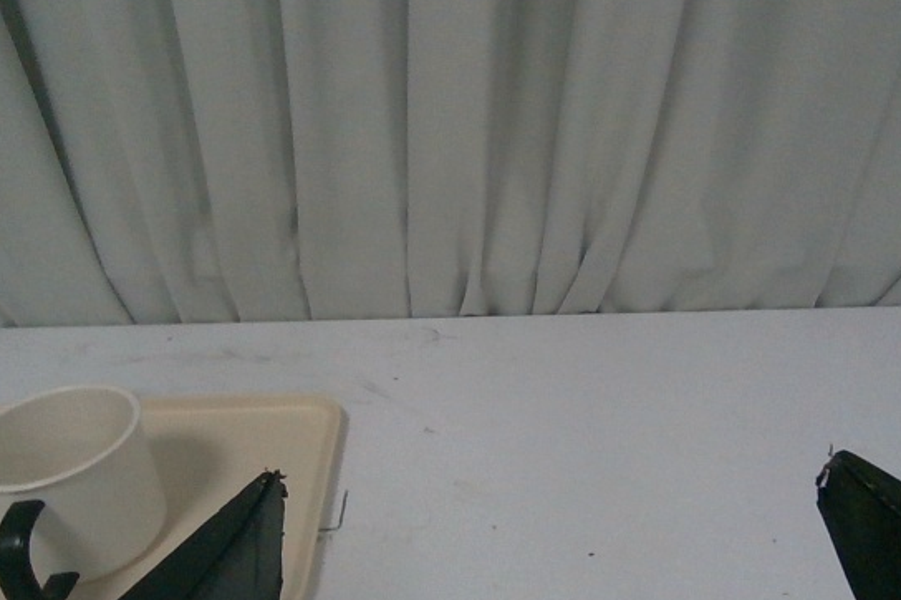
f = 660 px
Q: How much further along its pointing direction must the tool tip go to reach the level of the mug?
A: 0.183 m
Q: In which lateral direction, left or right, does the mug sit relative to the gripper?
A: left
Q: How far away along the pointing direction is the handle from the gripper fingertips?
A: 0.138 m
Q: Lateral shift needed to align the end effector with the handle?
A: 0.231 m left
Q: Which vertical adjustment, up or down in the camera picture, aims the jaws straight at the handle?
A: down
